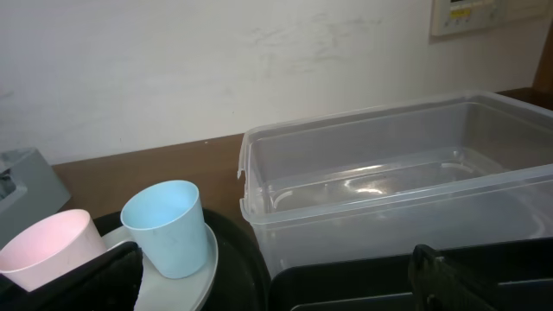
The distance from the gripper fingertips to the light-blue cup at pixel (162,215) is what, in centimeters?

around 25.4 centimeters

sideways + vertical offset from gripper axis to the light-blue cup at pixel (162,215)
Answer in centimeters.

left 12.6 centimeters and down 12.1 centimeters

